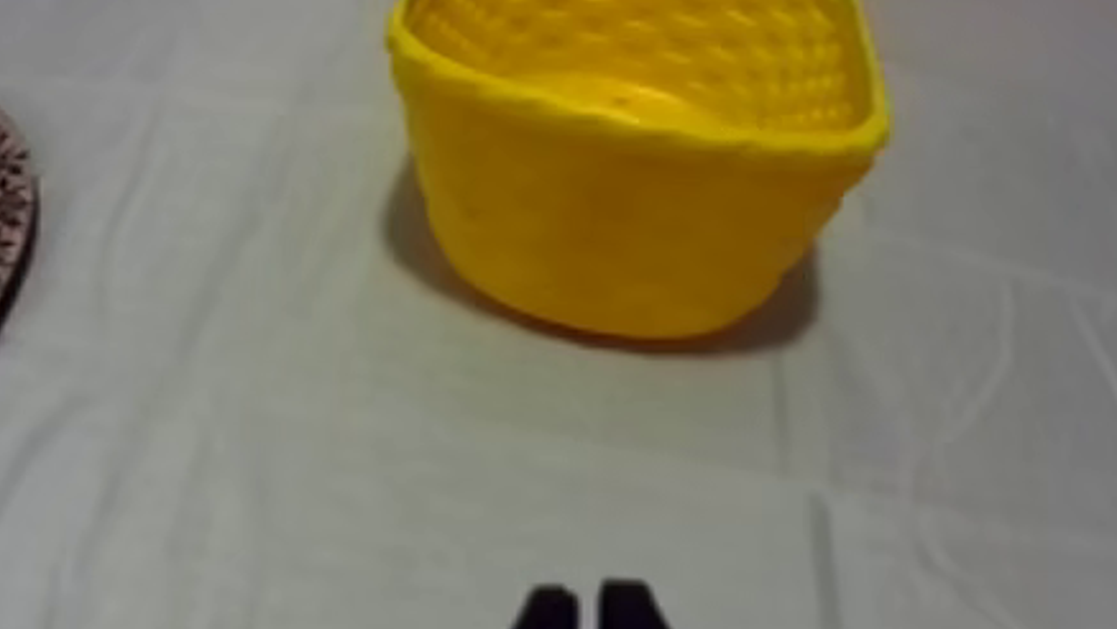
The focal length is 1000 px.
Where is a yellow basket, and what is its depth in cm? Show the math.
Location: (683, 195)
Edge pixels: (412, 144), (880, 144)
Apparent size = 880 − 412 = 468 px
Physical size ≈ 15.9 cm
Distance from the camera = focal length × physical size ÷ apparent size = 1000 × 15.9 ÷ 468 = 34.0 cm
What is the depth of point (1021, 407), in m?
0.409
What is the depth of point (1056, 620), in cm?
33.7
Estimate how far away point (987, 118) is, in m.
0.595
